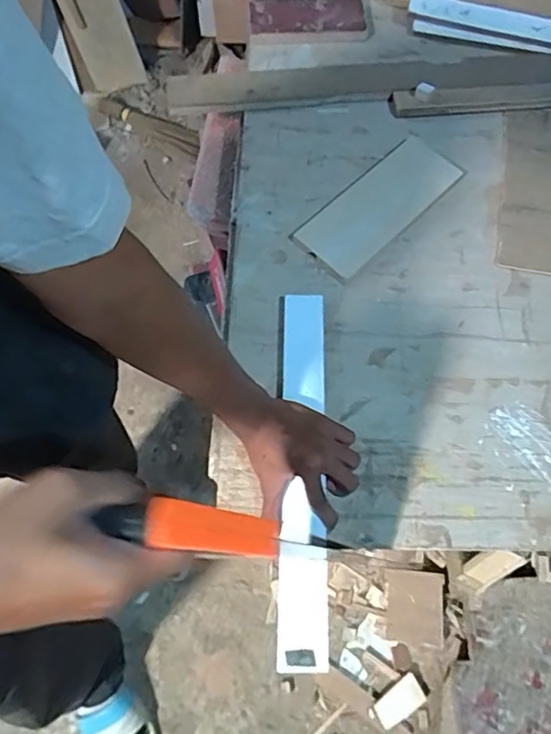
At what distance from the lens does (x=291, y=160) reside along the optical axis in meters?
0.761

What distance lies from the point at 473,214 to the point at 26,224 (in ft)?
2.009

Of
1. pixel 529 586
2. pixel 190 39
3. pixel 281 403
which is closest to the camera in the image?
pixel 281 403

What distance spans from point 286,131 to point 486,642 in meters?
0.995

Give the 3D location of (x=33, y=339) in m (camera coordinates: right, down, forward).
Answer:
(-0.207, -0.026, 0.483)

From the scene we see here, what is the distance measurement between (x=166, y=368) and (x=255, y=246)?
12.46 inches

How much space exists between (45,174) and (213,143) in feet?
2.235

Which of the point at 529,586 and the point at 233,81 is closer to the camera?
the point at 233,81

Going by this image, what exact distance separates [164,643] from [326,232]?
3.016 feet

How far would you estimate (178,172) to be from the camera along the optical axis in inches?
62.83

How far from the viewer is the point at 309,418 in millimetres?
600

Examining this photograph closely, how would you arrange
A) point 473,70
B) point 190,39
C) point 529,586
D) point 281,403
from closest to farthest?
point 281,403
point 473,70
point 529,586
point 190,39

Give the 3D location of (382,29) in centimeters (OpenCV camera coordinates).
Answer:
(17.7, -55.7, 82.5)

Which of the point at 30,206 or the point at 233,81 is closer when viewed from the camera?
the point at 30,206

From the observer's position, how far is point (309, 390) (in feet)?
2.080

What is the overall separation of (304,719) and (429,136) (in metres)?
1.094

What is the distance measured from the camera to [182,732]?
1.143m

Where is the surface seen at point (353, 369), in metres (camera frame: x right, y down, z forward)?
(0.096, 0.000, 0.656)

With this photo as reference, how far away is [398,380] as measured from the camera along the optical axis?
0.649 metres

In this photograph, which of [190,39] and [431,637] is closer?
[431,637]

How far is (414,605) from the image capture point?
115.6cm

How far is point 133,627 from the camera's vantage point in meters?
1.204

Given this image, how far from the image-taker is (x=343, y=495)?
0.607 metres
